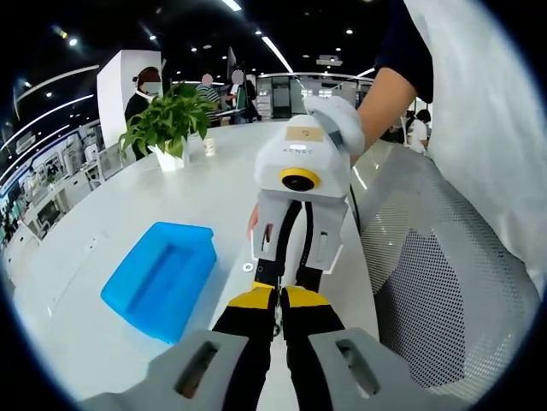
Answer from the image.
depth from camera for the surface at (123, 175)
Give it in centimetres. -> Roughly 69.1 centimetres.
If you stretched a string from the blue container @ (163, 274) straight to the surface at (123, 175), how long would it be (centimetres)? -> The distance is about 83.6 centimetres.
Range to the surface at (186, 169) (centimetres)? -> I'd say 62.1 centimetres.
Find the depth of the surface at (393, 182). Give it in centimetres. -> Looks like 26.4 centimetres.
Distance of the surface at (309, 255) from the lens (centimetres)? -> It's roughly 14.8 centimetres from the lens.
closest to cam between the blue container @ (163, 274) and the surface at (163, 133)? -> The closer one is the blue container @ (163, 274).
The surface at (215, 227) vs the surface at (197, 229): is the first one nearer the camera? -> No.
